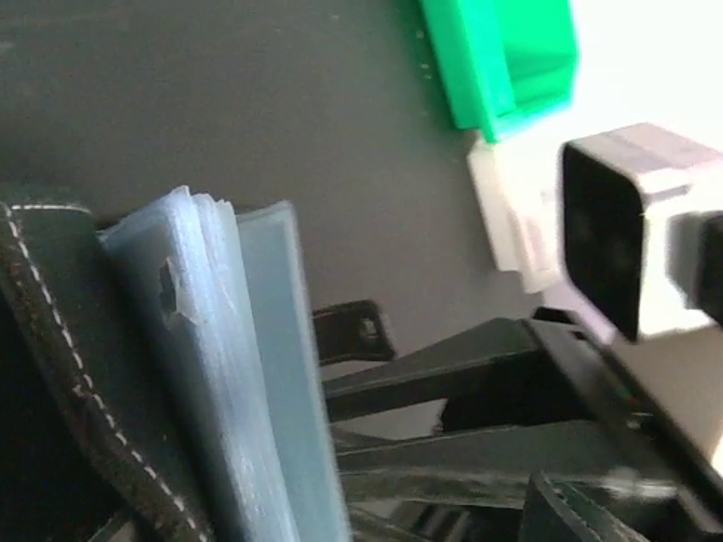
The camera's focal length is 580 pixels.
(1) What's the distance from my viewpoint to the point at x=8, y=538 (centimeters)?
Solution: around 11.3 cm
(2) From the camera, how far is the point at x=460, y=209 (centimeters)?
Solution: around 40.8 cm
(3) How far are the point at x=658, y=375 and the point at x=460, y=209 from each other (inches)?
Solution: around 10.5 in
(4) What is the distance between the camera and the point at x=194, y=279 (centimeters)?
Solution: around 7.7 cm
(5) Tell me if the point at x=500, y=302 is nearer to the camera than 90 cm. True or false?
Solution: true
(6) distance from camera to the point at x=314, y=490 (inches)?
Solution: around 3.8 in
